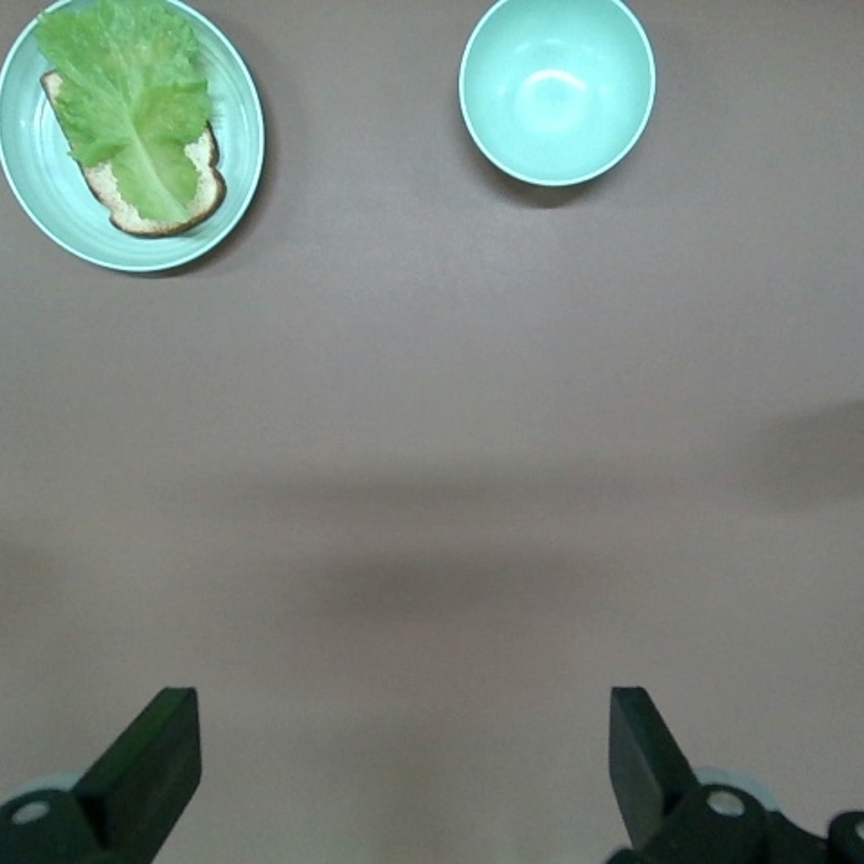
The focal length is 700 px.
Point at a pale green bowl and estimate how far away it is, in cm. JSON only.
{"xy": [558, 72], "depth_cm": 51.6}
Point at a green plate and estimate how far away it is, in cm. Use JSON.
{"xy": [45, 180], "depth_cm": 53.3}
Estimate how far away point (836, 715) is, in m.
0.615
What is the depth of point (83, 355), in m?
0.567
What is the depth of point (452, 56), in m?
0.528
